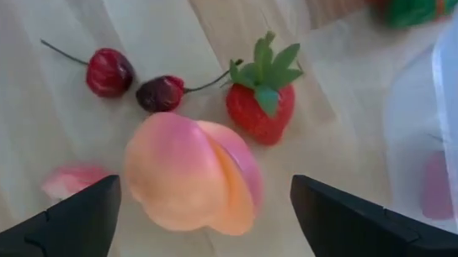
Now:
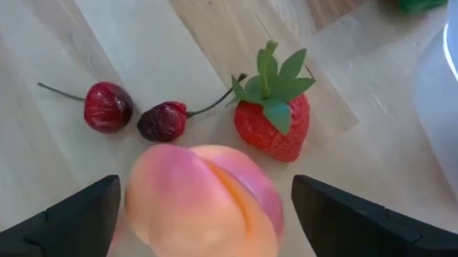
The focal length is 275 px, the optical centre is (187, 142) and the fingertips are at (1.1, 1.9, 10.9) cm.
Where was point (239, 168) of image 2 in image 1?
[231, 144]
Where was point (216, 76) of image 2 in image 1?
[215, 58]
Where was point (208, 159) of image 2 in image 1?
[207, 133]
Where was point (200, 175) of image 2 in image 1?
[198, 146]
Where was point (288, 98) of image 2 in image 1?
[277, 86]
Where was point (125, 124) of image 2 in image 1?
[124, 92]
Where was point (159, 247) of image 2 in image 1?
[150, 205]
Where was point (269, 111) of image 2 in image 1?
[260, 96]
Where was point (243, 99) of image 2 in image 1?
[237, 82]
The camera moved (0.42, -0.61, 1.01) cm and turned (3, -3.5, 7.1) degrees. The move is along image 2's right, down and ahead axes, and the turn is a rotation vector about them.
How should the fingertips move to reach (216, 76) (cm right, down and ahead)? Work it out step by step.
Match in image 1: (215, 58)
Lens distortion: small
With the camera's turn undone = (215, 58) rotated by (-3, 3.5, -7.1) degrees = (222, 69)
Disparity in y = 69 - 76 = -7 px, too small to triangulate
Estimated depth: about 14.3 cm
Right of the camera = (x - centre x) * depth / focal length = (216 - 187) * 14.3 / 275 = 1.5 cm
Down from the camera = (y - centre y) * depth / focal length = (76 - 142) * 14.3 / 275 = -3.4 cm
From the fingertips = (right, down, depth) - fingertips = (1.5, -3.4, 14.3) - (1.1, 1.9, 10.9) = (0.4, -5.3, 3.4) cm
Would closing now pinch that exact spot? no
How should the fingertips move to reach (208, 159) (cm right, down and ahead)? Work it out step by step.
Match in image 1: (207, 133)
Lens distortion: small, but the parallax is too slight for a reliable depth
Estimated depth: about 9.7 cm
Right of the camera = (x - centre x) * depth / focal length = (208 - 187) * 9.7 / 275 = 0.7 cm
Down from the camera = (y - centre y) * depth / focal length = (159 - 142) * 9.7 / 275 = 0.6 cm
From the fingertips = (right, down, depth) - fingertips = (0.7, 0.6, 9.7) - (1.1, 1.9, 10.9) = (-0.4, -1.3, -1.2) cm
Would closing now pinch that exact spot? maybe
